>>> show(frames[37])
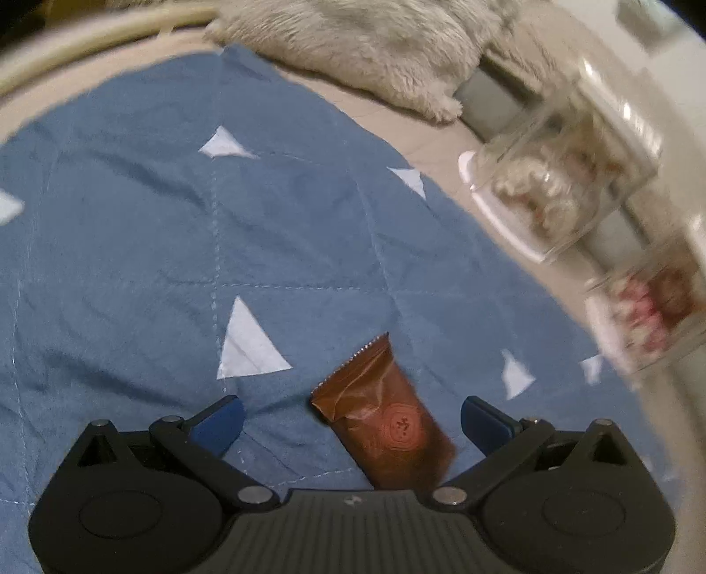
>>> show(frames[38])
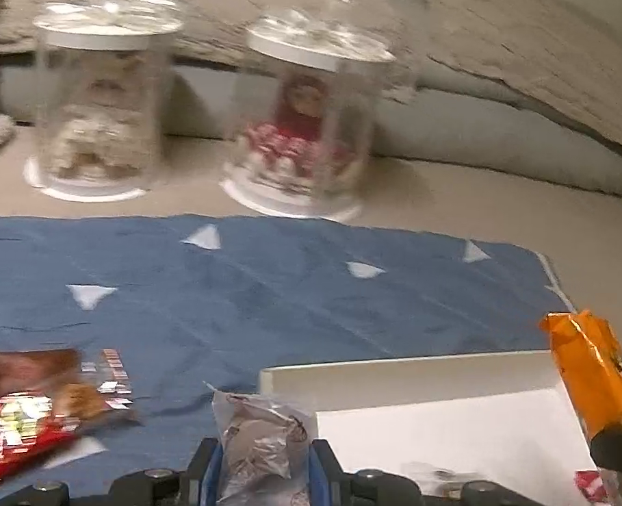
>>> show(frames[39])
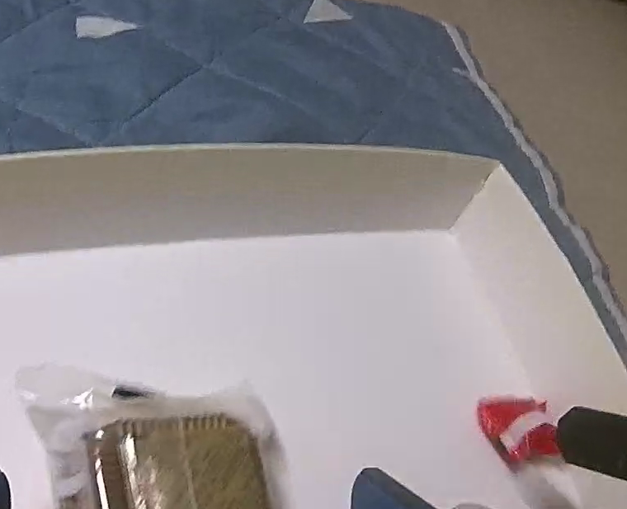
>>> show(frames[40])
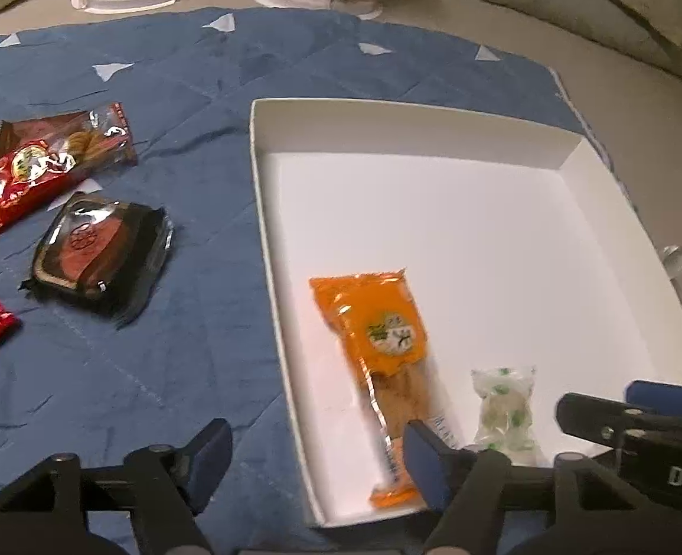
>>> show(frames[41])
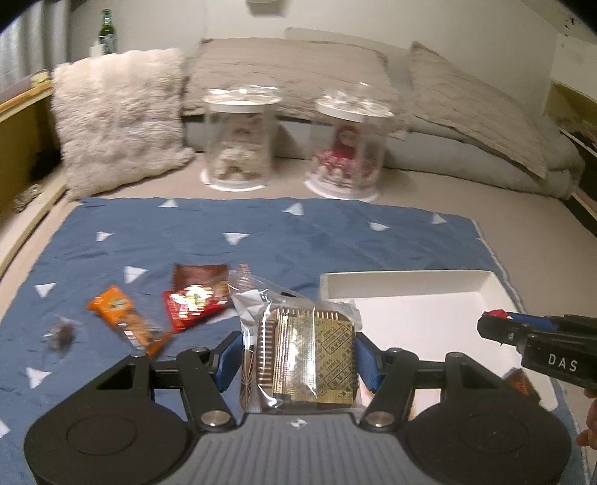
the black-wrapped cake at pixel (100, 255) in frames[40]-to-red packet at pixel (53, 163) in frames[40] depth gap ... 34 mm
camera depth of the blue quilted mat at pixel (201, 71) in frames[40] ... 362 mm
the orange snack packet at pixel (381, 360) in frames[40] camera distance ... 220 mm
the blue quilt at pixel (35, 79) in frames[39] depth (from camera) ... 293 mm
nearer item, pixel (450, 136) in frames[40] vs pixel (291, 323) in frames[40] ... pixel (291, 323) in frames[40]
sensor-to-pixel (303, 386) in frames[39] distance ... 235 mm
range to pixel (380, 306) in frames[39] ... 277 mm
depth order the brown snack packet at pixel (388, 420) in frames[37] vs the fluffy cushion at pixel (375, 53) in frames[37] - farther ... the fluffy cushion
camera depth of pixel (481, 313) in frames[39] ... 300 mm
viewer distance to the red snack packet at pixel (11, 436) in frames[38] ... 276 mm
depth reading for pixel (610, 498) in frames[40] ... 73 mm
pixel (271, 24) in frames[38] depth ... 576 mm
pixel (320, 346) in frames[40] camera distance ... 251 mm
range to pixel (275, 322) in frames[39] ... 250 mm
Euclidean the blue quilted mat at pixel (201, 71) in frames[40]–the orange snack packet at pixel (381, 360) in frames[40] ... 311 mm
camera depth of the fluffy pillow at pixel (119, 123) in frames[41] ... 465 mm
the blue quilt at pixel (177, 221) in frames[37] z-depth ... 145 mm
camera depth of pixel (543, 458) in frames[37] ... 79 mm
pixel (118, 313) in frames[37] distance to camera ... 117 mm
